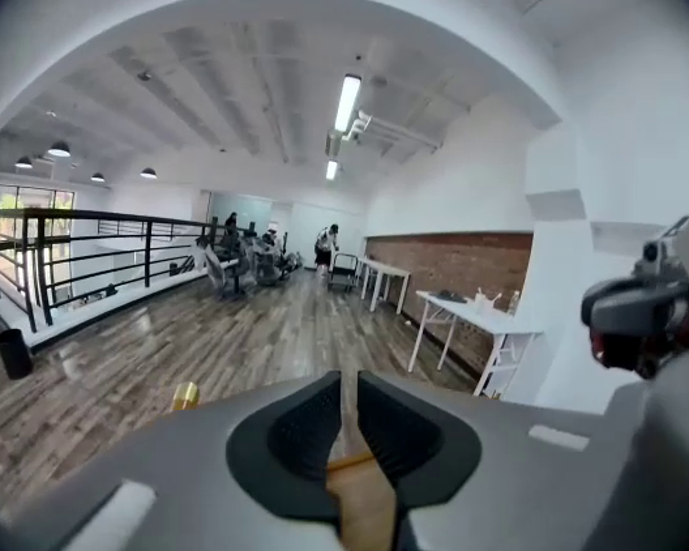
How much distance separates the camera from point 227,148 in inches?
177.55

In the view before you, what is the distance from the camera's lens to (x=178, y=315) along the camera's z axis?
1.749 metres

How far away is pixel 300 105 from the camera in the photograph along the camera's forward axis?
288.2 centimetres

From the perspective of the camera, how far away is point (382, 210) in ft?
15.329

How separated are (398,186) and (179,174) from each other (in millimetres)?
6004

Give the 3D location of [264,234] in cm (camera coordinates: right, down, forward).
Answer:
(-239.0, -123.2, 557.1)

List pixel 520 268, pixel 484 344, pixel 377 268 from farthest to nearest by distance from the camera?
pixel 377 268
pixel 484 344
pixel 520 268

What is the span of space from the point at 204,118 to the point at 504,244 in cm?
617.1

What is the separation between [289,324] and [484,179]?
2704 millimetres

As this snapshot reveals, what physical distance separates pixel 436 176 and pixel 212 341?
135.00 inches

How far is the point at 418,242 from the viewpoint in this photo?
10.374 ft

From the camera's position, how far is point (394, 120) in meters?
2.784

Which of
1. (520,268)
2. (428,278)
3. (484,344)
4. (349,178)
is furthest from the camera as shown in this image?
(349,178)

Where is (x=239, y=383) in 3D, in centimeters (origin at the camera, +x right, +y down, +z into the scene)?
(-71.6, 73.2, 114.7)

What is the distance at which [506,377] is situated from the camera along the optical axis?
107.7 centimetres

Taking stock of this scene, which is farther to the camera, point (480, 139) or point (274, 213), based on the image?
point (274, 213)

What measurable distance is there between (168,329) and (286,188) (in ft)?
15.275

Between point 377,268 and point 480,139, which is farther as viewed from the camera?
point 377,268

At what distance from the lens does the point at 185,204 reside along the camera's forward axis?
461.6 cm

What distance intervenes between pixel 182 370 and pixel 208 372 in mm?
192

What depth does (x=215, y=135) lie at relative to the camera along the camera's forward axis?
13.498 ft

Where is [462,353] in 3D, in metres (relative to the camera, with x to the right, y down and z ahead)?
(1.268, 0.834, 1.842)
